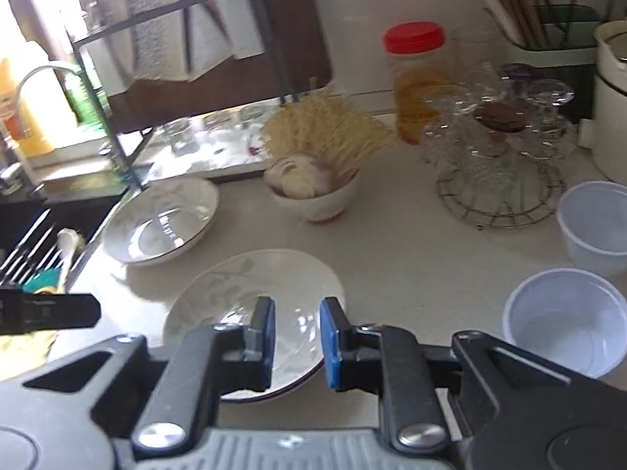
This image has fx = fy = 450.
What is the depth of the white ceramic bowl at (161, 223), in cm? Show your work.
Physical size ≈ 18.2 cm
Opposite edges: (113, 257), (213, 184)
Apparent size = √((213 − 113)² + (257 − 184)²) = 124 px
Distance = focal length × physical size / apparent size = 450 × 18.2 / 124 = 66.0 cm
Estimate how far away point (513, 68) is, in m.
0.498
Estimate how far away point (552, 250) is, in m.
0.427
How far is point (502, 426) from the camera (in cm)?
5.4
